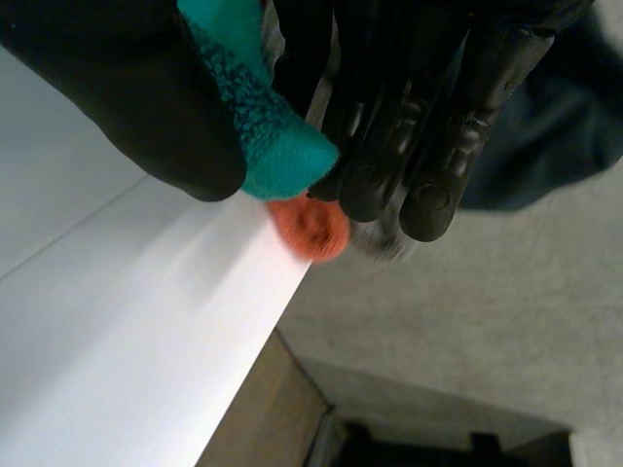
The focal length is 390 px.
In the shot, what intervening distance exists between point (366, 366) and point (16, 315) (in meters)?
1.141

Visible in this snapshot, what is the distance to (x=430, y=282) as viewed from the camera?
88.4 cm

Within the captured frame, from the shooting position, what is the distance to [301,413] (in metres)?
1.254

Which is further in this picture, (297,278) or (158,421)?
(297,278)

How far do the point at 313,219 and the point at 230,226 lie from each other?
6.1 cm

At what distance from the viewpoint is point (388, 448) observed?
1.366 meters

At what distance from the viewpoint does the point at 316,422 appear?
133.2 cm

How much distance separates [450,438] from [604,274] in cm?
80.3

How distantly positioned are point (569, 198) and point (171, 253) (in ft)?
2.298

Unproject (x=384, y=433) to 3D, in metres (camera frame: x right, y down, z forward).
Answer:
(0.278, 0.736, 1.380)

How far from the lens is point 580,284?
0.746 meters

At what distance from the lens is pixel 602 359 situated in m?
0.831

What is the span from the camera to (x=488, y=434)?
3.772 ft

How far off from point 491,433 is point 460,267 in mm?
656

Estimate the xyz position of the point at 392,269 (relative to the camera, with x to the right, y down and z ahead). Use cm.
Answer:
(19.9, 9.1, 90.5)

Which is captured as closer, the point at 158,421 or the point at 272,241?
the point at 158,421

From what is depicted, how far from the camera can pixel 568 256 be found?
720 mm

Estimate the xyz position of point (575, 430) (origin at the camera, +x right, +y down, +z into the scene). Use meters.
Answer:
(0.701, 0.524, 0.994)

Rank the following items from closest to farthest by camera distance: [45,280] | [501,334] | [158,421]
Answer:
[45,280] < [158,421] < [501,334]

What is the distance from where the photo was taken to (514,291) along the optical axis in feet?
2.667

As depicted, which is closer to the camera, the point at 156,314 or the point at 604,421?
the point at 156,314

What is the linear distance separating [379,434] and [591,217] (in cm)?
109.3

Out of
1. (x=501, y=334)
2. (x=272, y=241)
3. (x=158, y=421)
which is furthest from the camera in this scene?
(x=501, y=334)
